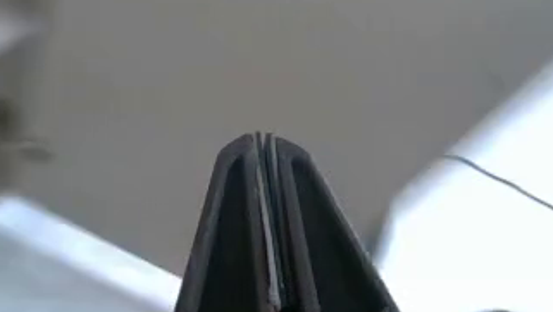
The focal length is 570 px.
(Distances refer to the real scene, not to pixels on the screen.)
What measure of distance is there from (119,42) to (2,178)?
0.31 metres

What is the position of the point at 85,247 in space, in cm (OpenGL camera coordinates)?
(-29.4, -14.0, -82.6)

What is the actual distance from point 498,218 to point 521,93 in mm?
922

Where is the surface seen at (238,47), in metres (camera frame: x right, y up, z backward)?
(-0.033, 0.091, -0.475)

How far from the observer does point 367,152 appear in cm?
51.9

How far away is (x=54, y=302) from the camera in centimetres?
75.8

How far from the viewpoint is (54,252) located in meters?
0.80

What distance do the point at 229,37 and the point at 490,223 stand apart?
97.9 centimetres

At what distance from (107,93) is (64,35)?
0.07 meters

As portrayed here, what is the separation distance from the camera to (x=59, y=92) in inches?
21.97

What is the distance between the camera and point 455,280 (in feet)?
3.57

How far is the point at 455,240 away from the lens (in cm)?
115.8

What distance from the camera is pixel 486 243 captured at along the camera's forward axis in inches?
47.81

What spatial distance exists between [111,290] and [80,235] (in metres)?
0.10

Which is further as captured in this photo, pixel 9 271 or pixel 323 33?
pixel 9 271

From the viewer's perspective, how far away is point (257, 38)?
1.529 feet

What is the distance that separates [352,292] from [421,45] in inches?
15.25

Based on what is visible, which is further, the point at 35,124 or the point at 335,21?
the point at 35,124

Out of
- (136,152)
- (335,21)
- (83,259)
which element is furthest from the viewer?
(83,259)

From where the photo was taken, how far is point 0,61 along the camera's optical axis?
563mm

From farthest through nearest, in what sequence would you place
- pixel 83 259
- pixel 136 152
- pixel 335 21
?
pixel 83 259 → pixel 136 152 → pixel 335 21

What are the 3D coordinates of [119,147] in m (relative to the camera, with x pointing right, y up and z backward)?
(-0.170, 0.009, -0.590)
